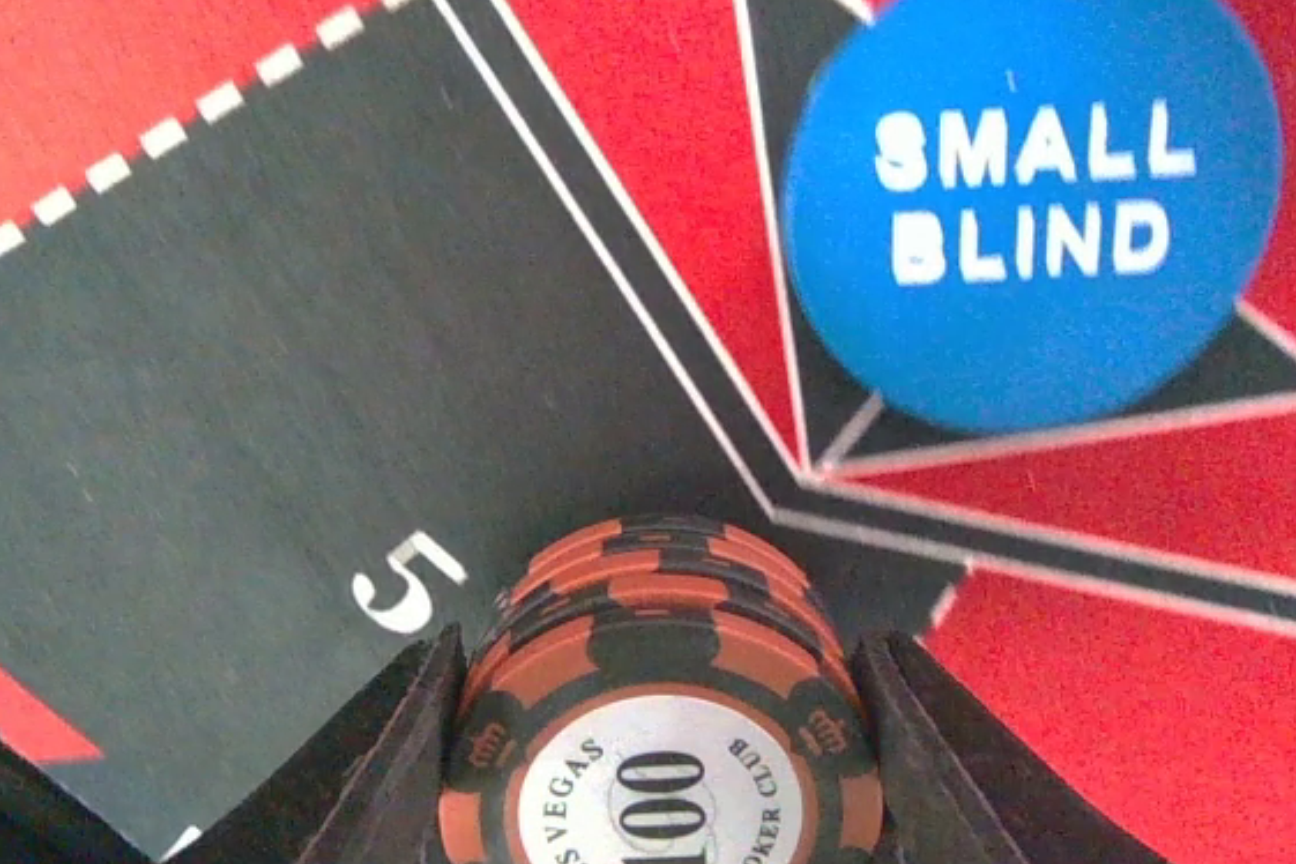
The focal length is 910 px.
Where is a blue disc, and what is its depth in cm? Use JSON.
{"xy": [1033, 183], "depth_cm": 8.9}
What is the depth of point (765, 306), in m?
0.098
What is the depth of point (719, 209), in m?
0.095
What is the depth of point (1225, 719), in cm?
11.0
